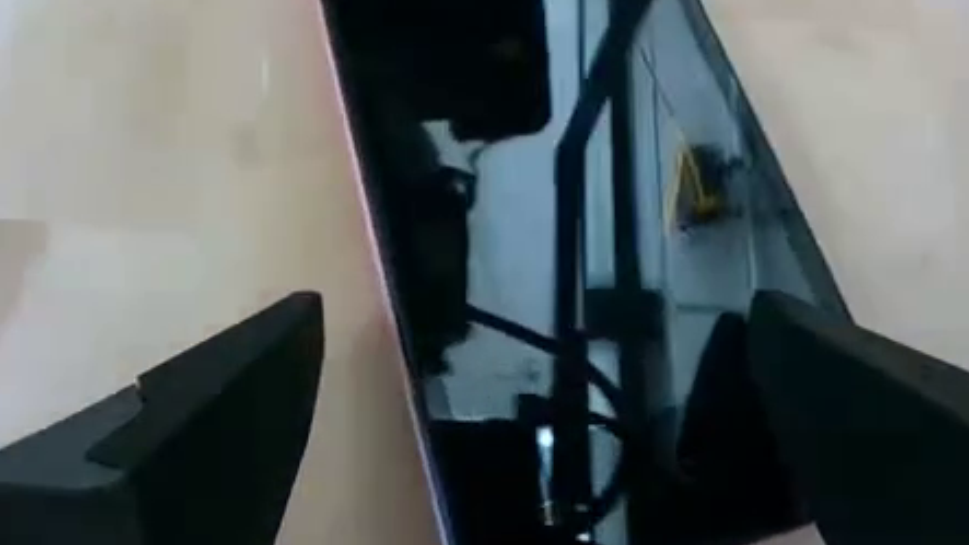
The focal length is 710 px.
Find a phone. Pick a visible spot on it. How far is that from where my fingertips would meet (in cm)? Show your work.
Where the fingertips would meet: at (538, 323), depth: about 11.0 cm
Phone: at (585, 215), depth: about 11.5 cm
Forward = object depth - fingertip depth = 11.5 - 11.0 = 0.5 cm
Right of the fingertips: about 0.8 cm
Down from the fingertips: about -1.6 cm
Total distance = sqrt(forward^2 + right^2 + down^2) = sqrt(0.5^2 + 0.8^2 + (-1.6)^2) = 1.9 cm
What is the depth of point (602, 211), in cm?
11.5
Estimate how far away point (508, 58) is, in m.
0.126
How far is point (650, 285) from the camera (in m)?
0.111
